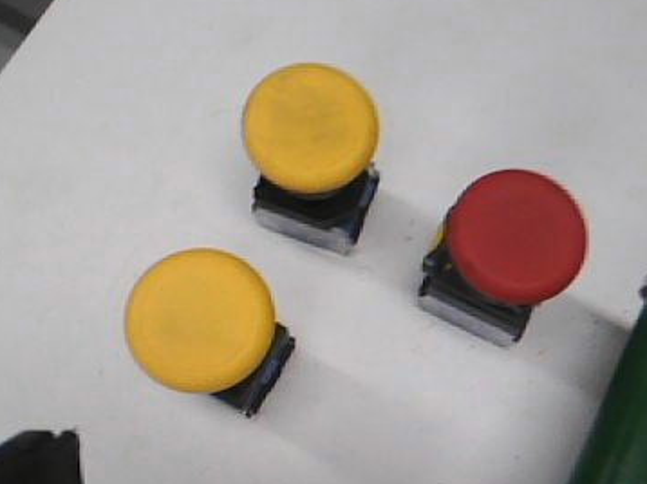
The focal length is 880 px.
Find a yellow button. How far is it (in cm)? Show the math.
Position in the image: (311, 120)
Edge pixels: (243, 128), (378, 128)
Apparent span = 378 - 243 = 135 px
Actual span: about 3.7 cm
Depth = focal length * actual span / apparent span = 880 * 3.7 / 135 = 24.1 cm
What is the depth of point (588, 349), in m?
0.31
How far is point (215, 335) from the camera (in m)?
0.23
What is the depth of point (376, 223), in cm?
31.6
